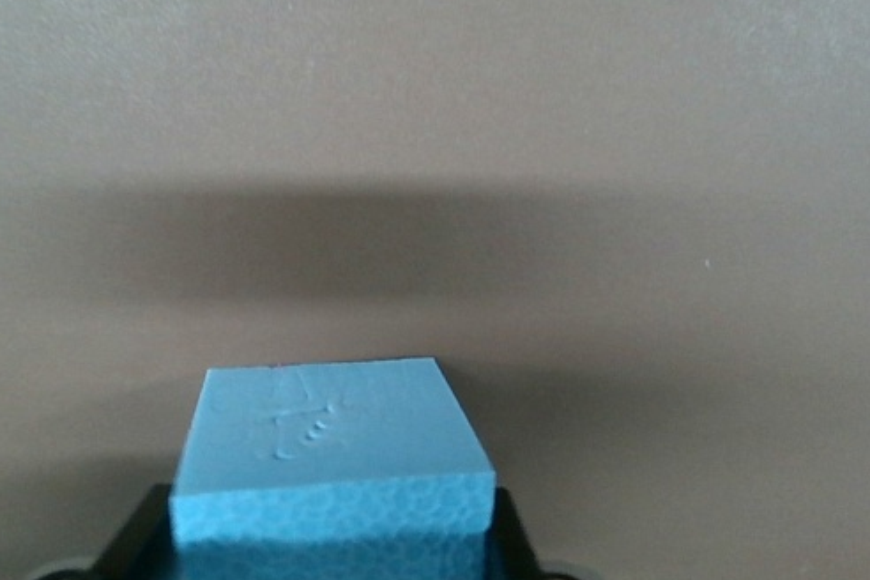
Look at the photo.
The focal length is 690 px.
Q1. Vertical misalignment, gripper frame, to the blue block: how much and which way in cm?
A1. up 2.3 cm

Q2. Estimate the left/right move needed to align the gripper with the blue block. In cm, please.
A2. right 0.3 cm

Q3. what depth is the blue block at
In cm, please.
A3. about 12.6 cm

